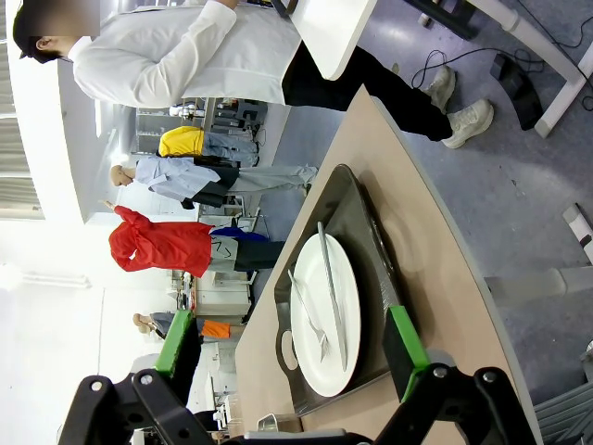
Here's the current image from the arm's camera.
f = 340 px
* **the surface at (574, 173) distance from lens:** 0.797 m
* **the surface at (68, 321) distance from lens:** 4.440 m
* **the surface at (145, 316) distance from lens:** 4.934 m
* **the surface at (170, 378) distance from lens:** 0.093 m
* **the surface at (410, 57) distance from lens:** 1.606 m
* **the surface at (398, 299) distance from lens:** 0.341 m
